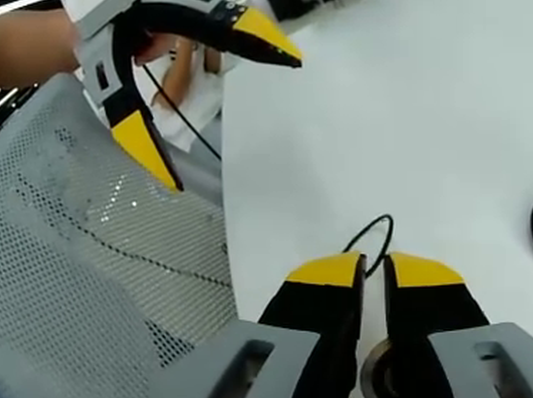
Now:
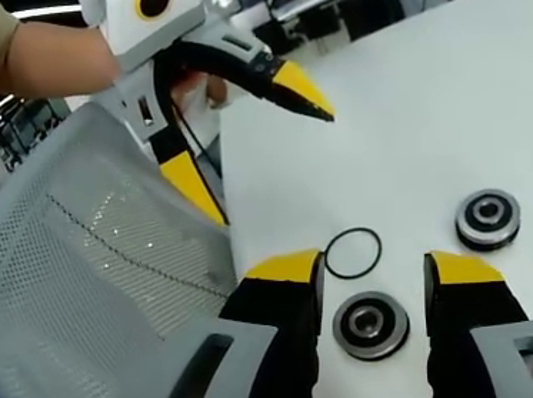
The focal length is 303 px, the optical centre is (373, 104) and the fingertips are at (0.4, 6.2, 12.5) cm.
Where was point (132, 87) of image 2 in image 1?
[91, 55]
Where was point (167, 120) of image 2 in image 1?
[123, 82]
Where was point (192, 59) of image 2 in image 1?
[155, 21]
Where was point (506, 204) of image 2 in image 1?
out of view
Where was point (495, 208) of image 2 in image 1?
out of view
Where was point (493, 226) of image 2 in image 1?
out of view
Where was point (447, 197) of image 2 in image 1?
[510, 184]
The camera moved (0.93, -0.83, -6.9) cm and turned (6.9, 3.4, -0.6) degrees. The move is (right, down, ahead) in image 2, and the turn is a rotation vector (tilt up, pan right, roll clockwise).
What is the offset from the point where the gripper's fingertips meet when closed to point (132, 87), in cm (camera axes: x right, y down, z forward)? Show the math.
Match in image 1: (91, 55)
Lens distortion: too large to triangulate
Depth by eye ≈ 15.6 cm
Right of the camera ≈ -16.2 cm
Down from the camera ≈ -1.1 cm
Offset = (right, down, depth) - fingertips = (-16.2, -1.1, 15.6) - (0.4, 6.2, 12.5) = (-16.6, -7.3, 3.1) cm
Between the fingers? no
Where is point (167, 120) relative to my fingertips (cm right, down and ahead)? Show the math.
Match in image 1: (123, 82)
Lens distortion: too large to triangulate
Depth by eye ≈ 15.4 cm
Right of the camera ≈ -12.5 cm
Down from the camera ≈ 1.0 cm
Offset = (right, down, depth) - fingertips = (-12.5, 1.0, 15.4) - (0.4, 6.2, 12.5) = (-12.9, -5.2, 2.9) cm
Between the fingers? no
